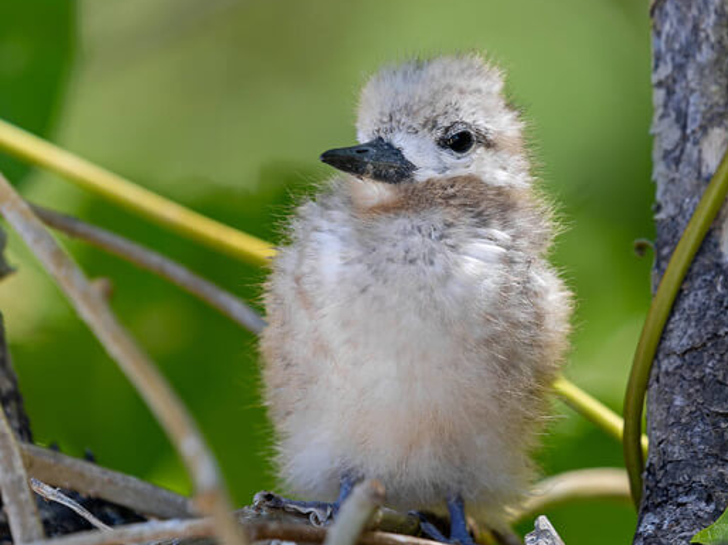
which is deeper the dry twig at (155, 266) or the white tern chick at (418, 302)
dry twig
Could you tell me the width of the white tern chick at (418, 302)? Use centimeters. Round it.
8
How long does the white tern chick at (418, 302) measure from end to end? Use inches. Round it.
5
